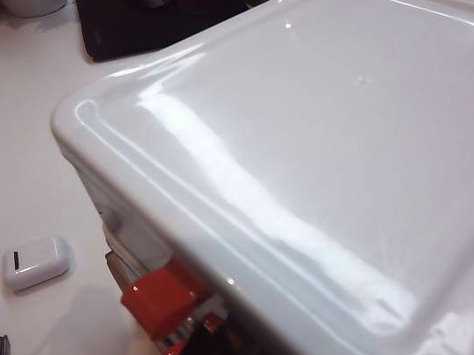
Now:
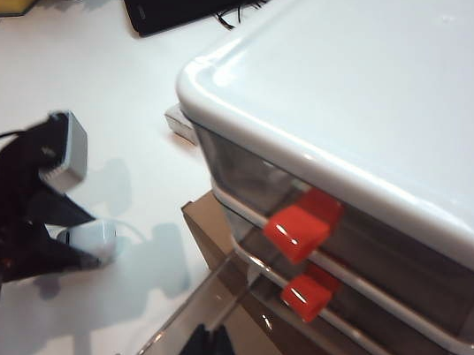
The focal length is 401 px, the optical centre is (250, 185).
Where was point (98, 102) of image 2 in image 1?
[39, 126]
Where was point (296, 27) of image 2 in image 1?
[222, 69]
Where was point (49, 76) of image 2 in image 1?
out of view
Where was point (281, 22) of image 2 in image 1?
[206, 62]
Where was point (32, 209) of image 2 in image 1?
out of view
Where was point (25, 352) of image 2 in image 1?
out of view
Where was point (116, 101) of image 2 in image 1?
hidden
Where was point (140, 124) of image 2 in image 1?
hidden
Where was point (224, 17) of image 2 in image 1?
hidden
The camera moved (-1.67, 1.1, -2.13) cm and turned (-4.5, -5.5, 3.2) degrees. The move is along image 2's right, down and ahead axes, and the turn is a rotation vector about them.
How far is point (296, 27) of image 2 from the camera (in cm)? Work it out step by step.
Same point in image 1: (222, 69)
Lens distortion: small
With the camera's turn undone = (222, 69) rotated by (4.5, 5.5, -3.2) degrees = (253, 35)
Shift in x = 253 - 296 = -43 px
Pixels from centre = 253 - 250 = 3 px
Depth = (focal length * move right - pixels from centre * move ahead) / shift = (401 * (-1.67) - 3 * (-2.13)) / (-43) = (-669.67 - (-6.39)) / (-43) = -663.28 / (-43) = 15.4 cm
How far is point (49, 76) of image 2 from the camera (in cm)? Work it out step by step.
Same point in image 1: out of view, so can't triangulate
Estimated depth ≈ 65.5 cm
